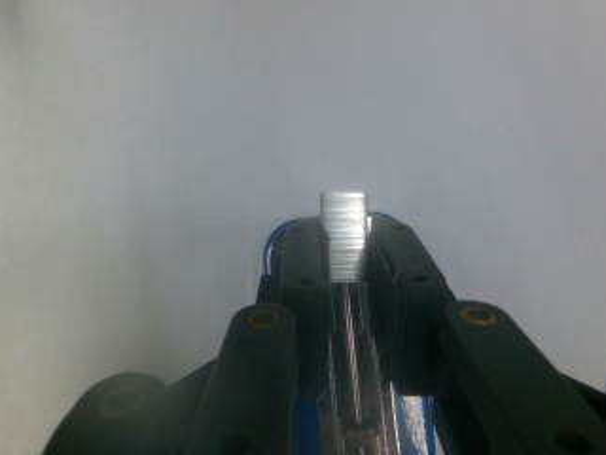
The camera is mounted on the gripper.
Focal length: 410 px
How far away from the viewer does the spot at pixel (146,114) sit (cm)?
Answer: roughly 17.9 cm
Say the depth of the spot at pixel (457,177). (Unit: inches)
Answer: roughly 6.5 in
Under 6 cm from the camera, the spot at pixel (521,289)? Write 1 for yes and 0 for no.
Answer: 0
